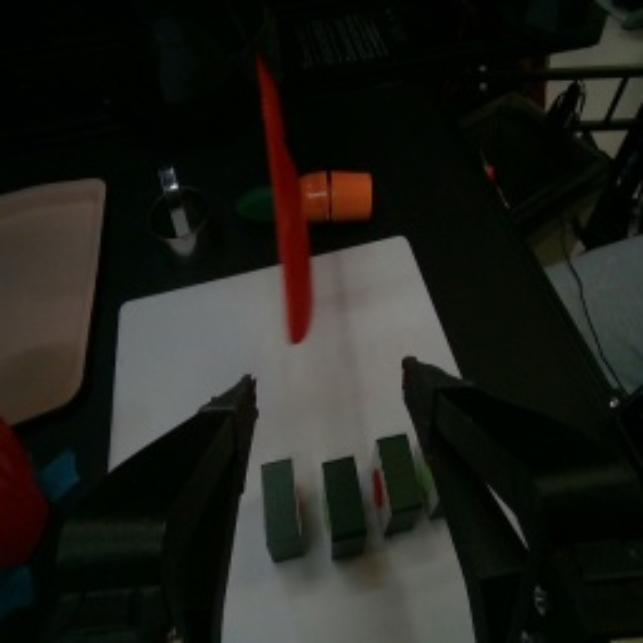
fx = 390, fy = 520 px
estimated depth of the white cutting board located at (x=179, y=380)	29 cm.
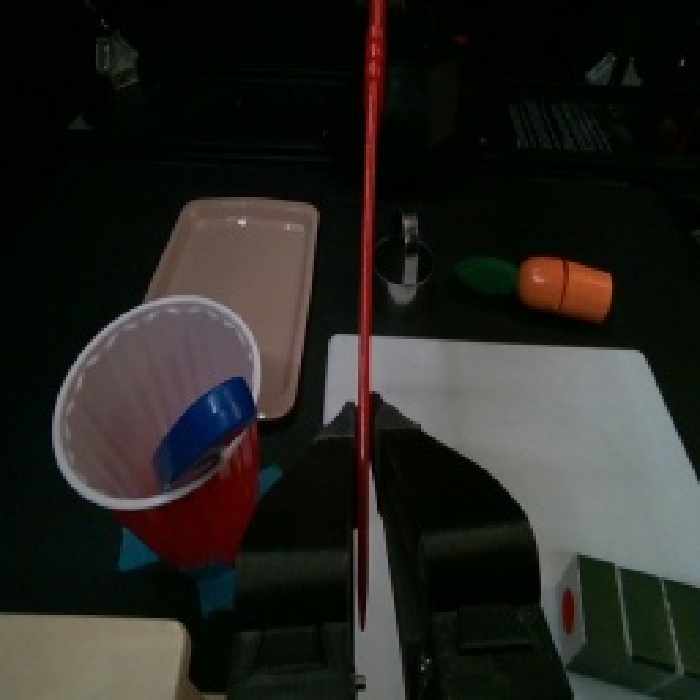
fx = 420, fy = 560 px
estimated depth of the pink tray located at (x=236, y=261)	38 cm.
